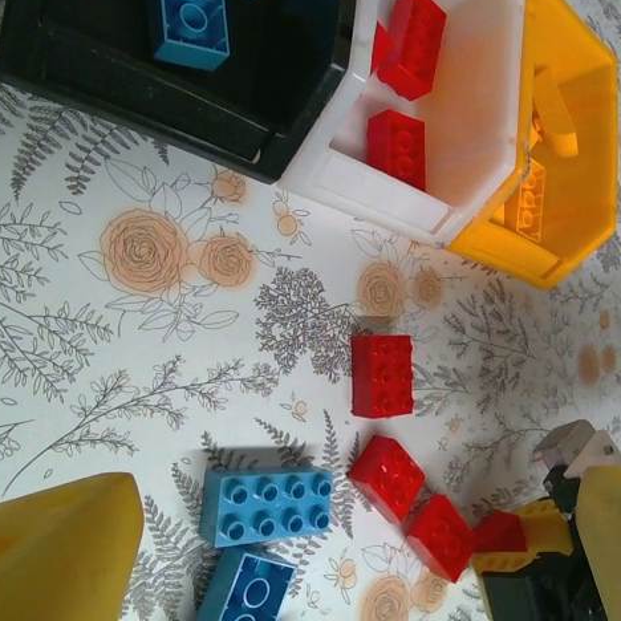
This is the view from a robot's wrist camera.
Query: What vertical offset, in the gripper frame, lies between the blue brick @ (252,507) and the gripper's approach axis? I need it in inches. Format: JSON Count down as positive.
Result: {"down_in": 4.9}
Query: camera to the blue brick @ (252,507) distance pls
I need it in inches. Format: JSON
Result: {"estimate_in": 9.7}
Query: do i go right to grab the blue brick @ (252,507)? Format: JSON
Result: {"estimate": false}
